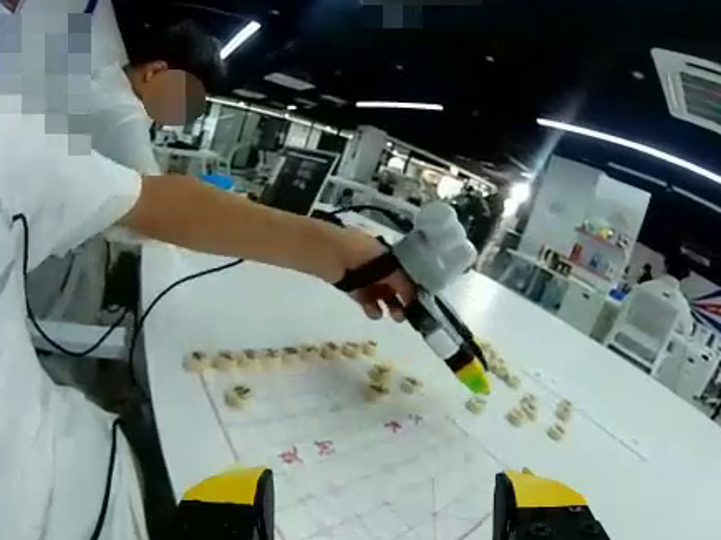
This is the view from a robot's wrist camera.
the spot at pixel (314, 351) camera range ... 0.43 meters
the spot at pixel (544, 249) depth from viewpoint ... 4.40 meters
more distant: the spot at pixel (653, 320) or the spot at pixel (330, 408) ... the spot at pixel (653, 320)
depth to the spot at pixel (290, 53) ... 4.17 meters
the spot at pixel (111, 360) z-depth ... 0.42 meters
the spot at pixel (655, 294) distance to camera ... 1.89 meters
